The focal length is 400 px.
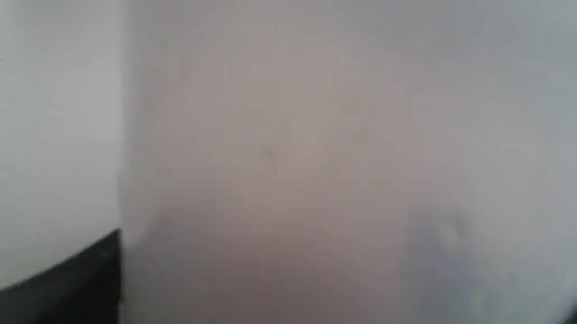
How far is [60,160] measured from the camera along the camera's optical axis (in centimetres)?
19.5

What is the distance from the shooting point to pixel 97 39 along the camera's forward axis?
317 mm

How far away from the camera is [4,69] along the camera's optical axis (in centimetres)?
24.5

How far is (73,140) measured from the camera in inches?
8.29

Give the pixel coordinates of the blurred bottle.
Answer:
(288, 157)

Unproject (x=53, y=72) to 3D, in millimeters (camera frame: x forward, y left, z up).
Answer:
(259, 150, 51)

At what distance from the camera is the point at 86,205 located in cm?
17.8

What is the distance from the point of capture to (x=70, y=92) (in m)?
0.246

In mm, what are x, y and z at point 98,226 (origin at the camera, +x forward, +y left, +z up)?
(172, 81, -32)

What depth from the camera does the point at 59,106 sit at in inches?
9.09

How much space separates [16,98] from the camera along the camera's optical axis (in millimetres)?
225

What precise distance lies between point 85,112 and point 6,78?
0.172 feet

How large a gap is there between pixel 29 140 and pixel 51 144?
0.034ft
